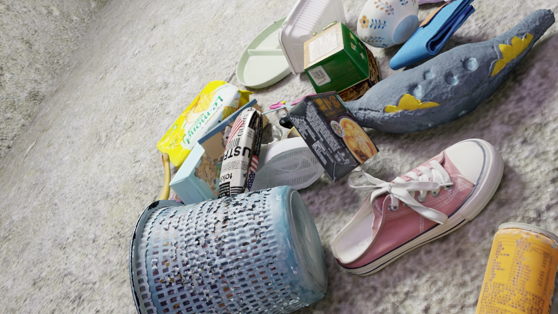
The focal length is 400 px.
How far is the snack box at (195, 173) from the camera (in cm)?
76.3
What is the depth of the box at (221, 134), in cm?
77.7
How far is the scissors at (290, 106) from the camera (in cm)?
77.8
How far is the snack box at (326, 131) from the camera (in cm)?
56.9
